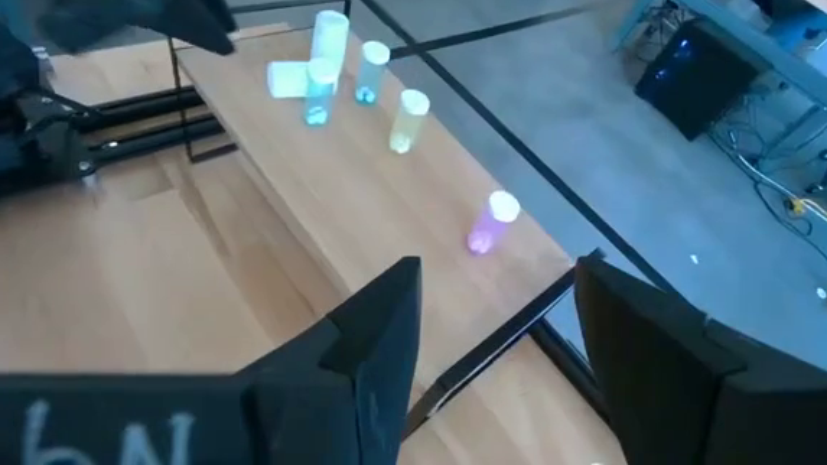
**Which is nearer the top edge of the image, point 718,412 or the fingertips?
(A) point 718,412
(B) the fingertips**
B

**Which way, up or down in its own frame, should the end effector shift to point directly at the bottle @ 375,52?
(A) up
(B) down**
A

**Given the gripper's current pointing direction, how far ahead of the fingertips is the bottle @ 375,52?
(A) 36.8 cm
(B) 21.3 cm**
A

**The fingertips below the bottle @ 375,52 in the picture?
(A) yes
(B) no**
A

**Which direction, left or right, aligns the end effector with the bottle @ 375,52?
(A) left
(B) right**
A

